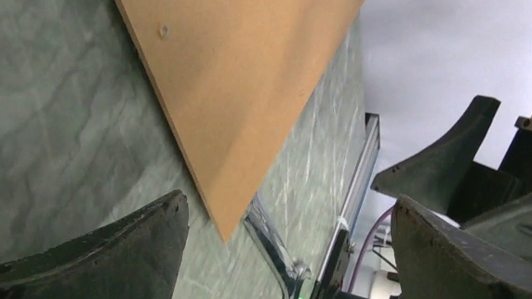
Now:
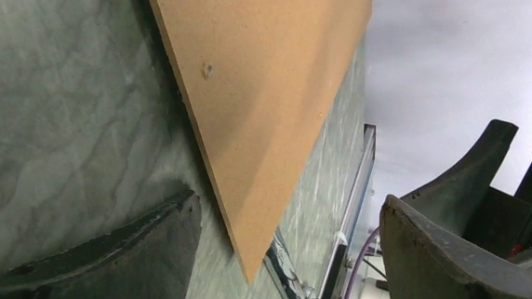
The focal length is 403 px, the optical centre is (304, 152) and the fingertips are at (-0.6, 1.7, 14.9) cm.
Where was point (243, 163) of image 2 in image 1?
[210, 124]
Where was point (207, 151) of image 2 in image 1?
[167, 105]
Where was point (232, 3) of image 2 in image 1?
out of view
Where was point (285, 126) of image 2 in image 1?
[260, 96]
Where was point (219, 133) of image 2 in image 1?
[180, 91]
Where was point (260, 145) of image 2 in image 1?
[230, 111]
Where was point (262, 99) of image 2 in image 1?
[229, 66]
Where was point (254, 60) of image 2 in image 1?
[217, 29]
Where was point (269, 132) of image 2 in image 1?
[239, 99]
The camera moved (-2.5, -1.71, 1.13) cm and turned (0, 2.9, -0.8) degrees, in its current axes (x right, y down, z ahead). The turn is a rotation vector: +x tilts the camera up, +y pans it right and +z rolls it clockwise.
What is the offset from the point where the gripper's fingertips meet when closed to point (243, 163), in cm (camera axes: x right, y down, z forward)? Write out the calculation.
In image 1: (210, 124)
Lens distortion: small
Without the rotation = (210, 124) rotated by (0, -2.9, 0.8) degrees = (189, 122)
Shift in x = 189 - 243 = -54 px
Pixels from centre = 189 - 304 = -115 px
Depth = (focal length × move right - pixels from centre × move ahead) / shift = (403 × (-2.5) - (-115) × 1.13) / (-54) = (-1007.5 - (-129.95)) / (-54) = -877.55 / (-54) = 16.3 cm
Right of the camera = (x - centre x) × depth / focal length = (243 - 304) × 16.3 / 403 = -2.5 cm
Down from the camera = (y - centre y) × depth / focal length = (163 - 152) × 16.3 / 403 = 0.4 cm
From the fingertips = (right, down, depth) - fingertips = (-2.5, 0.4, 16.3) - (-0.6, 1.7, 14.9) = (-1.9, -1.3, 1.4) cm
Between the fingers? no
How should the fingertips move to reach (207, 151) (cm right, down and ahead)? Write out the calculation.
In image 1: (167, 105)
Lens distortion: small
Without the rotation = (167, 105) rotated by (0, -2.9, 0.8) degrees = (145, 102)
Shift in x = 145 - 207 = -62 px
Pixels from centre = 145 - 304 = -159 px
Depth = (focal length × move right - pixels from centre × move ahead) / shift = (403 × (-2.5) - (-159) × 1.13) / (-62) = (-1007.5 - (-179.67)) / (-62) = -827.83 / (-62) = 13.4 cm
Right of the camera = (x - centre x) × depth / focal length = (207 - 304) × 13.4 / 403 = -3.2 cm
Down from the camera = (y - centre y) × depth / focal length = (151 - 152) × 13.4 / 403 = 0.0 cm
From the fingertips = (right, down, depth) - fingertips = (-3.2, 0.0, 13.4) - (-0.6, 1.7, 14.9) = (-2.6, -1.7, -1.5) cm
Between the fingers? no
